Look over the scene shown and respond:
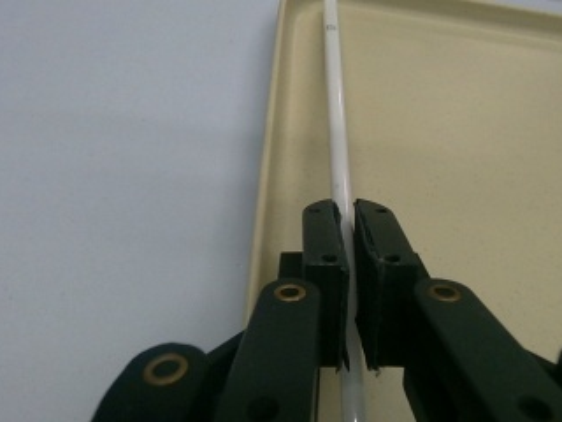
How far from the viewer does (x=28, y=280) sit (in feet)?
0.378

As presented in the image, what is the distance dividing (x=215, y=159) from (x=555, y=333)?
5.22 inches

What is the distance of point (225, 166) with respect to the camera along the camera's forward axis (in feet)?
0.473

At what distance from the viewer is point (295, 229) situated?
12.9 centimetres

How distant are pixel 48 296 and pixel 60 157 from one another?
0.052m

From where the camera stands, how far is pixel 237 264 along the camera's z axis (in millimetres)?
124

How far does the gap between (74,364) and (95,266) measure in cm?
2.8

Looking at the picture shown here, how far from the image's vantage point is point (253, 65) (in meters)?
0.176

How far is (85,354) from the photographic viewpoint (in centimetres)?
10.6

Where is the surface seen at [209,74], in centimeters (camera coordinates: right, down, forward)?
(-3.1, -6.0, 17.0)

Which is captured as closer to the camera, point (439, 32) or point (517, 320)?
point (517, 320)

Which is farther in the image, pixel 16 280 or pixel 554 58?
pixel 554 58

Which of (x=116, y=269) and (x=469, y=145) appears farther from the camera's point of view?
(x=469, y=145)

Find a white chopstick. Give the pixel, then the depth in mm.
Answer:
(338, 150), 136 mm

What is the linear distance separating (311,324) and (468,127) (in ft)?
0.467

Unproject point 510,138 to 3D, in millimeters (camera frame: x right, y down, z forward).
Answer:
(104, -33, 166)

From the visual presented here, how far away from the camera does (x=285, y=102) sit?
0.160 m

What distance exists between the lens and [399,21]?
0.204 metres
